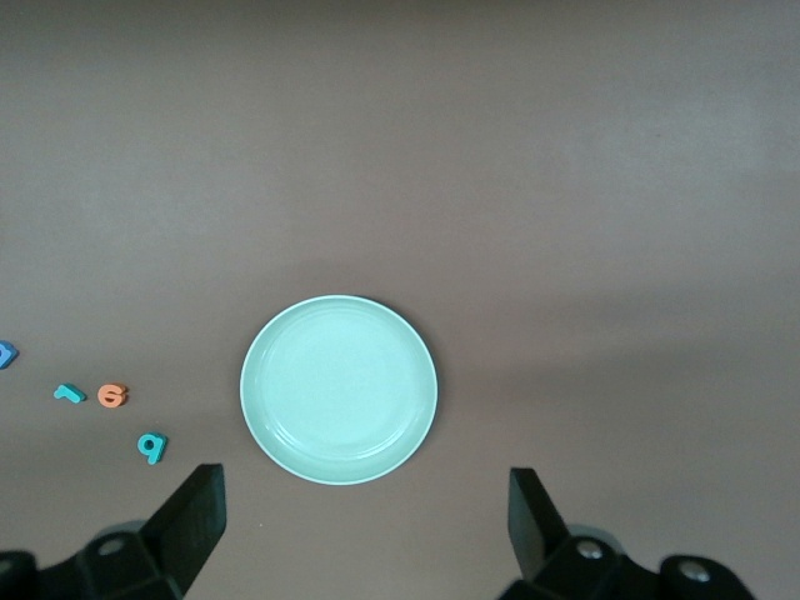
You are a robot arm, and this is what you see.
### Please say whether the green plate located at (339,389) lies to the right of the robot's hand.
No

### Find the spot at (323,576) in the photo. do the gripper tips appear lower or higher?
Higher

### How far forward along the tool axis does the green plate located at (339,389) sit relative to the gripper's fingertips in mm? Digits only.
338

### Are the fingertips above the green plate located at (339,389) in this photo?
No

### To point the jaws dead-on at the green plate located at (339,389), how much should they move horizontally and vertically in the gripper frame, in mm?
left 53, then down 71

